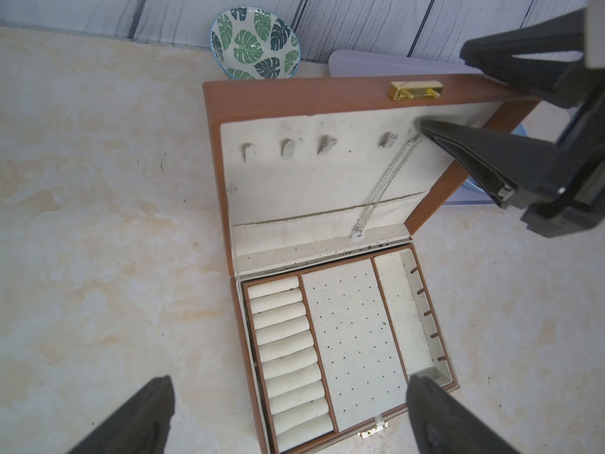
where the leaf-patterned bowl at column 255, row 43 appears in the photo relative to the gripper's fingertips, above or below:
above
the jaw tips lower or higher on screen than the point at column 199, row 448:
higher
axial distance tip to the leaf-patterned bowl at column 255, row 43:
0.401 metres
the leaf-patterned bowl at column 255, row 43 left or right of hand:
left
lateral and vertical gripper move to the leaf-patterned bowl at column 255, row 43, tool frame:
left 0.041 metres, up 0.163 metres
